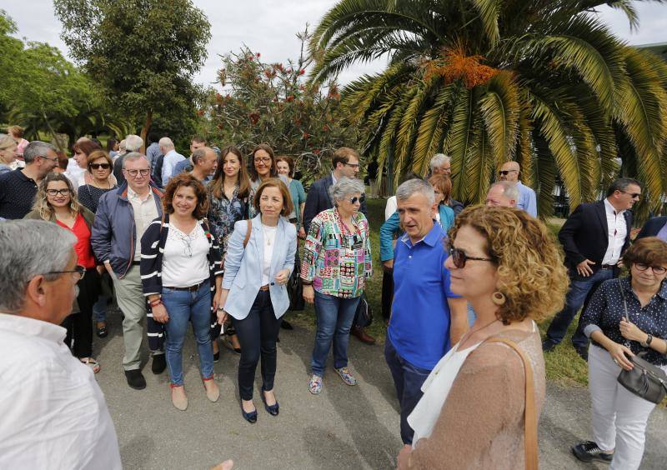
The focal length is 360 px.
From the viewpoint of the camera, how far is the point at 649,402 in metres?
2.24

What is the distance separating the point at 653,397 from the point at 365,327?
2.84 meters

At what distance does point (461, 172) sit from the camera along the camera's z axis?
6.96m

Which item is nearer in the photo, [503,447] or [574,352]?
[503,447]

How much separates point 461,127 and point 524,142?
124 cm

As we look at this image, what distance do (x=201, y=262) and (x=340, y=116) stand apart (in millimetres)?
4510

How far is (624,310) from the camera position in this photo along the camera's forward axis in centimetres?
245

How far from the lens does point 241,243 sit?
2.82 m

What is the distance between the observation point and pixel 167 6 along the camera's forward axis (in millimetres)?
12164

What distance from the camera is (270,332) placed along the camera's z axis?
2.91 metres

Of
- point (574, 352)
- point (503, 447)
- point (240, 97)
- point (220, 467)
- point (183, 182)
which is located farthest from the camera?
point (240, 97)

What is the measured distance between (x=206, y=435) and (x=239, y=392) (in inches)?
16.5

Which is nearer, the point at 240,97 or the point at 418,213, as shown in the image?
the point at 418,213

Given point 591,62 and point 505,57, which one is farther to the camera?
point 505,57

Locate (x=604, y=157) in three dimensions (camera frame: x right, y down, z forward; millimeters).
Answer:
(5330, -1519, 7047)

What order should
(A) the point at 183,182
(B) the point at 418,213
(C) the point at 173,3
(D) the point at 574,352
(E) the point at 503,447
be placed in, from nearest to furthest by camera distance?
(E) the point at 503,447, (B) the point at 418,213, (A) the point at 183,182, (D) the point at 574,352, (C) the point at 173,3

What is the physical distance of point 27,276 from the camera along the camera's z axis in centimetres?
113

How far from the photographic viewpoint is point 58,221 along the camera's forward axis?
3.20m

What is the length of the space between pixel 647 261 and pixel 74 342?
477 centimetres

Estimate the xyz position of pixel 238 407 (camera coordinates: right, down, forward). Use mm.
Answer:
(-816, 1485, 3086)

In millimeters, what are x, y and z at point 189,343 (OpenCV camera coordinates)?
(-1644, 1244, 4090)

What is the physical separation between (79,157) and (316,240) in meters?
4.51

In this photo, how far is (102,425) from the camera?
115 cm
